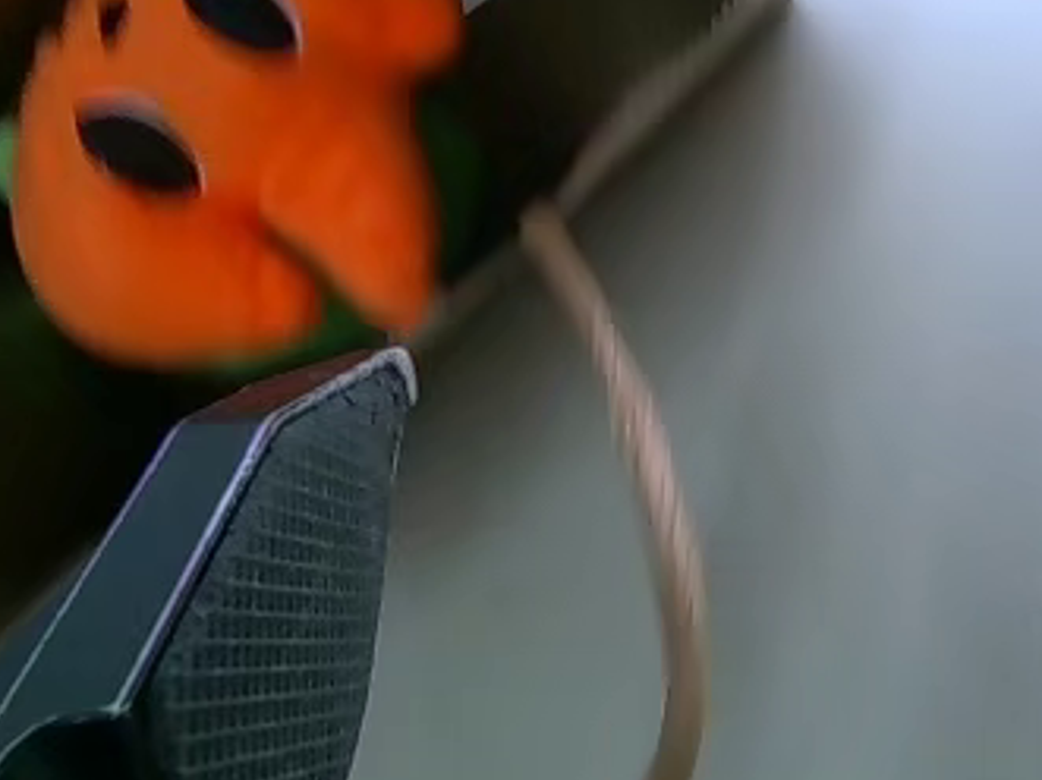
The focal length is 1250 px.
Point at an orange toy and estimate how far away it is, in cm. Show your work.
Position in the image: (218, 171)
Edges: (25, 89), (410, 127)
Span in pixels = sqrt((410 - 25)^2 + (127 - 89)^2) = 387 px
True span: about 6.6 cm
Depth = focal length * true span / span in pixels = 1250 * 6.6 / 387 = 21.3 cm
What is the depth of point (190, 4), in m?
0.199
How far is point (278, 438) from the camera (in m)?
0.078
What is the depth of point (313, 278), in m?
0.211
